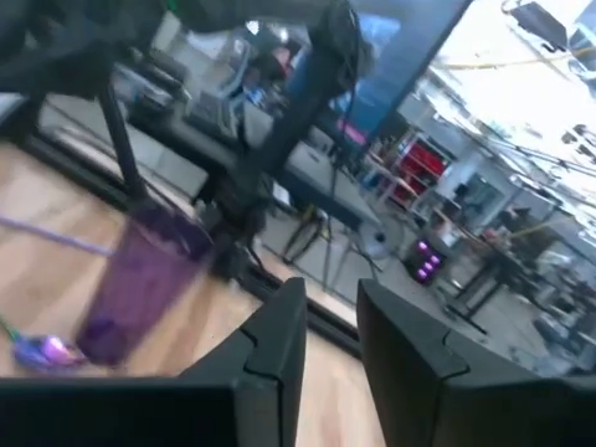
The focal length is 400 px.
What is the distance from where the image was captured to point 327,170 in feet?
4.404

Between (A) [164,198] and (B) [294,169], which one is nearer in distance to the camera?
(A) [164,198]

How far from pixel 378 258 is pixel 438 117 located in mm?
1762

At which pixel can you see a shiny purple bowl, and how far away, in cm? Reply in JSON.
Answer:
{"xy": [46, 352], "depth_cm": 36.2}

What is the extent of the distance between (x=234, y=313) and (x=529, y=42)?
3908 mm

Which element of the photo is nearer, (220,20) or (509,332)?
(220,20)

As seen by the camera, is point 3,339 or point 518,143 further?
point 518,143

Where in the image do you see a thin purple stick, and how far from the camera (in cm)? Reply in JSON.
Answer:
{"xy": [21, 226], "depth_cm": 48.8}

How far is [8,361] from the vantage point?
0.344 meters

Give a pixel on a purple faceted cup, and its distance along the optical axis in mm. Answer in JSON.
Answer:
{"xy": [145, 279], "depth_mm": 352}

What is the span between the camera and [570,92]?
415.4 cm

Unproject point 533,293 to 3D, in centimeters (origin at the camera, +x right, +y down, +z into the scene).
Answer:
(277.8, 83.0, 475.6)

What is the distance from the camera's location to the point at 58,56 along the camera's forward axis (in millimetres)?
265

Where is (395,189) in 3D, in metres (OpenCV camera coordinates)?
(1.185, -0.416, 4.930)

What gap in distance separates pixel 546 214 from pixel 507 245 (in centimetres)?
64.1

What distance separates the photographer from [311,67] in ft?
1.873

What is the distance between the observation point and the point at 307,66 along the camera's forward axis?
1.886 ft

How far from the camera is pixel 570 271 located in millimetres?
4654

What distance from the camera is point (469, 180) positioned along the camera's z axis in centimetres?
473.0

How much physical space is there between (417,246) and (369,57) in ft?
13.279
